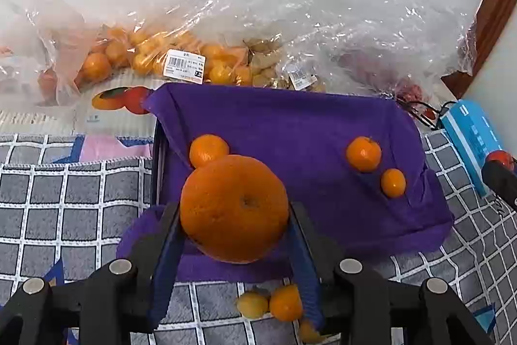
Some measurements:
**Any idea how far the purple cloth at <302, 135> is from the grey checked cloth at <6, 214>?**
0.350 m

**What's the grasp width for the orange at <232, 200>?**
0.040 m

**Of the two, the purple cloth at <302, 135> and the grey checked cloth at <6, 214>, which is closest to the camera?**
the grey checked cloth

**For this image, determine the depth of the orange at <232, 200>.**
0.099 m

